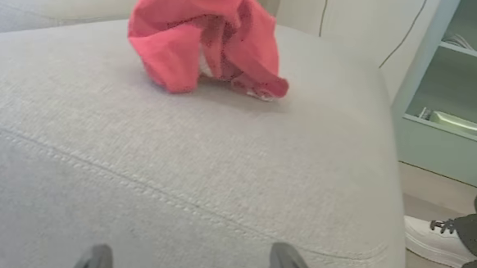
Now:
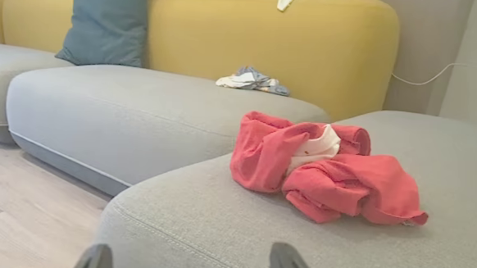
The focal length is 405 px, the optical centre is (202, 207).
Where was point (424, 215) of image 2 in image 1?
[286, 84]
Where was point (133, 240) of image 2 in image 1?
out of view
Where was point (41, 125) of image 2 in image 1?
out of view
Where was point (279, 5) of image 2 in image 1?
out of view
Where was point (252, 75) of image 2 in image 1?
out of view
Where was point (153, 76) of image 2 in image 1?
out of view
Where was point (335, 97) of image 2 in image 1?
out of view
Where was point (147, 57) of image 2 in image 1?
out of view
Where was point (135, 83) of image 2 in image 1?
out of view
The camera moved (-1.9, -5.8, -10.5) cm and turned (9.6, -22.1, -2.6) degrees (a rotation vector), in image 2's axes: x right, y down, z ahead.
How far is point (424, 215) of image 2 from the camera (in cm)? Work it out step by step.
Match in image 1: (286, 84)
Lens distortion: small
With the camera's turn undone = (286, 84) rotated by (-9.6, 22.1, 2.6) degrees = (471, 149)
Disparity in y = 149 - 215 = -66 px
Pixels from centre = 149 - 207 = -58 px
Depth = (focal length · move down - pixels from centre · move ahead) / disparity = (405 · (-5.8) - (-58) · (-10.5)) / (-66) = (-2349 - 609) / (-66) = -2958 / (-66) = 44.8 cm
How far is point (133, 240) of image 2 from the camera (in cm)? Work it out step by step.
Match in image 1: out of view, so can't triangulate
Depth by eye ≈ 53.3 cm
